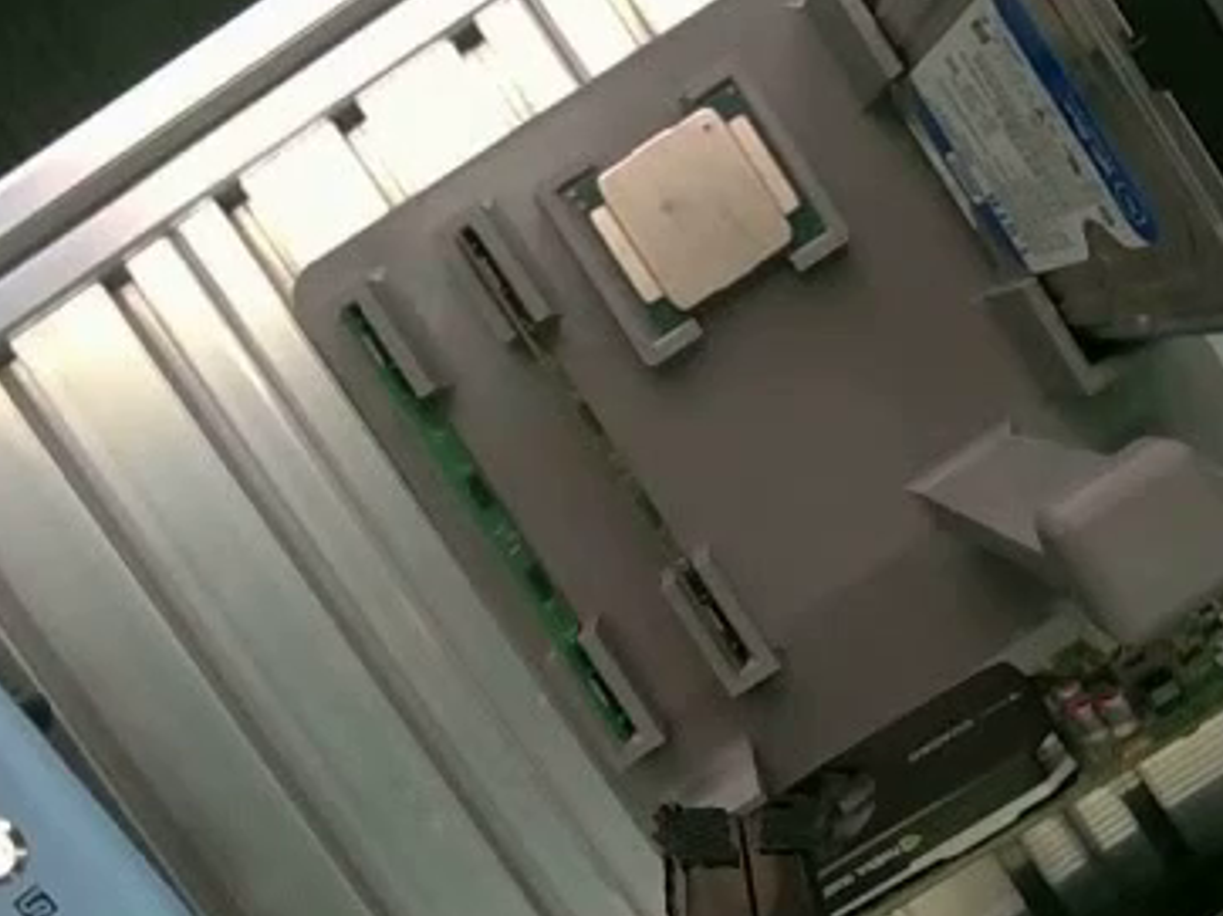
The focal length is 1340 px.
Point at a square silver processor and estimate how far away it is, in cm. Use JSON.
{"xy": [697, 204], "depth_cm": 35.2}
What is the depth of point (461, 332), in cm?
36.8
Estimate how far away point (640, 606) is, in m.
0.37
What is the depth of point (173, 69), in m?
0.37
